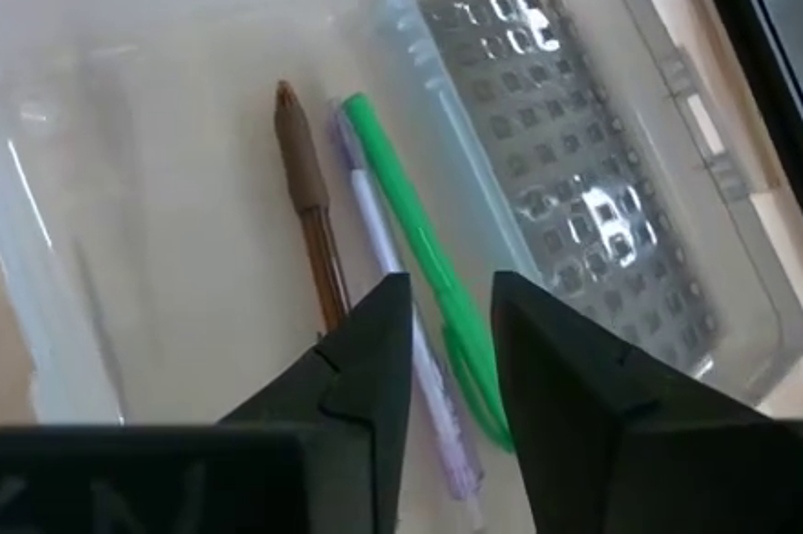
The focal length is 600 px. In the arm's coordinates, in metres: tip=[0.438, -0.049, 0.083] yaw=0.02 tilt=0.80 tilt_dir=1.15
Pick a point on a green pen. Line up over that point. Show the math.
Green pen: pixel (411, 234)
Where the gripper would land: (321, 353)
Gap right in the picture ~ 0.026 m
Gap up in the picture ~ 0.040 m
Picture right, in the arm's axes = (cos(yaw), sin(yaw)) = (cos(0.02), sin(0.02)) = (1.000, 0.020)
Picture up, in the arm's axes = (-sin(yaw), cos(yaw)) = (-0.020, 1.000)
Move = gap right * picture right + gap up * picture up = 0.026 * (1.000, 0.020) + 0.040 * (-0.020, 1.000) = (0.025, 0.041) m
Goal = tip + move = (0.438, -0.049) + (0.025, 0.041) = (0.463, -0.008) m
Distance to move = sqrt(0.025**2 + 0.041**2) = 0.048 m
Lined up already (within 0.02 m)? 0.048 >= 0.02, so no
